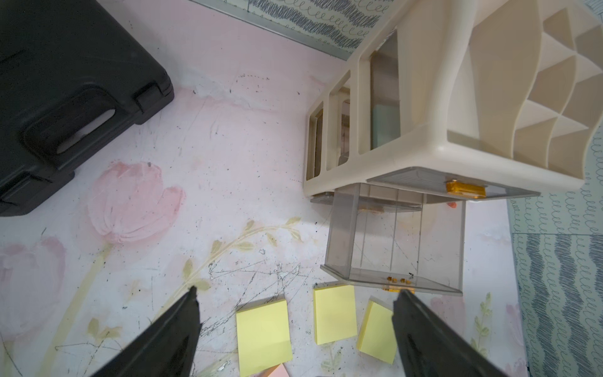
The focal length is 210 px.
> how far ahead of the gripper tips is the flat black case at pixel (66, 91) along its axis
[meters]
0.188 meters
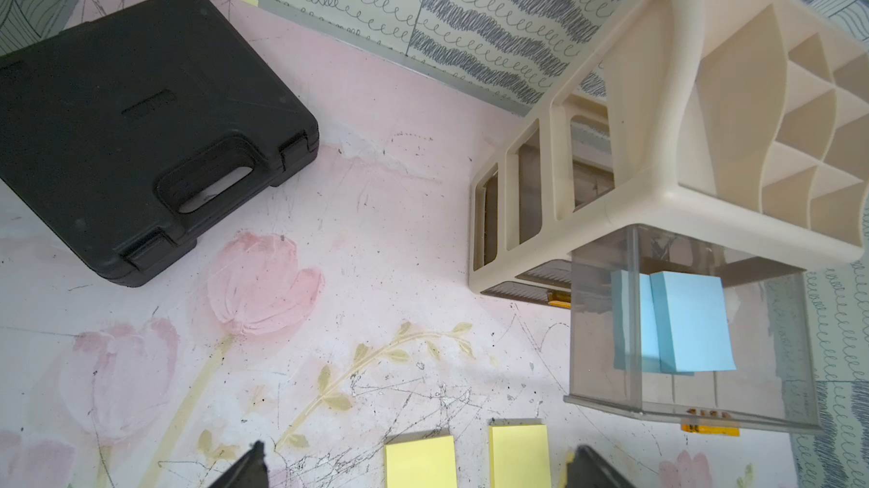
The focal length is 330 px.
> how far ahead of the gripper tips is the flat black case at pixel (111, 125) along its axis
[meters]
0.238 meters
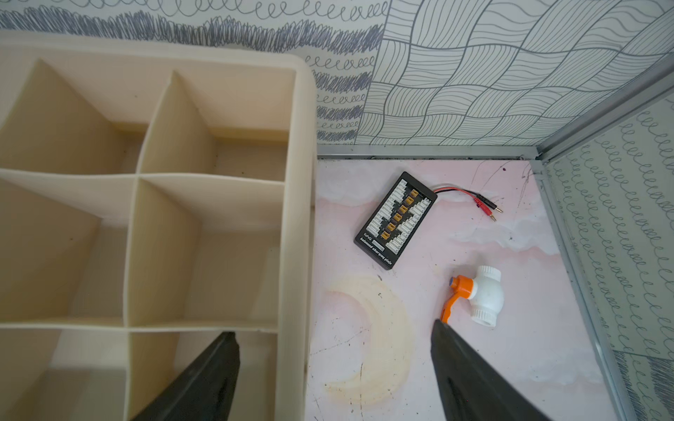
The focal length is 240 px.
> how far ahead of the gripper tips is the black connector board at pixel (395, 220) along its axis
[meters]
0.261 meters
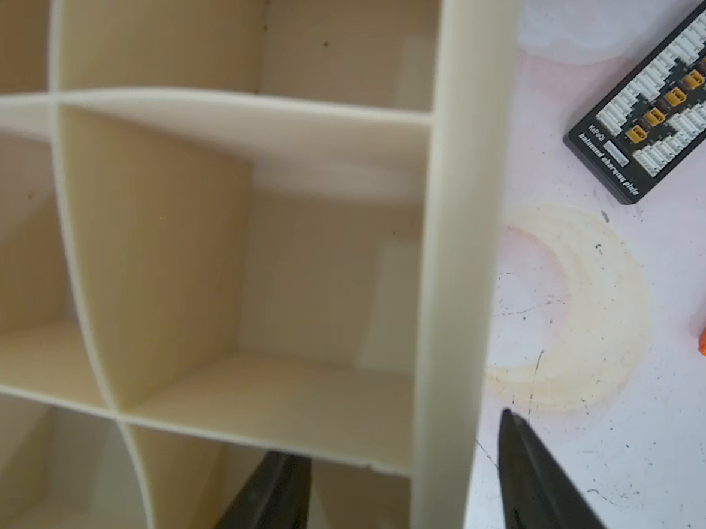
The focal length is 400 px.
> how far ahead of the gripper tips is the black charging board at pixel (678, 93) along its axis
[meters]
0.231 meters
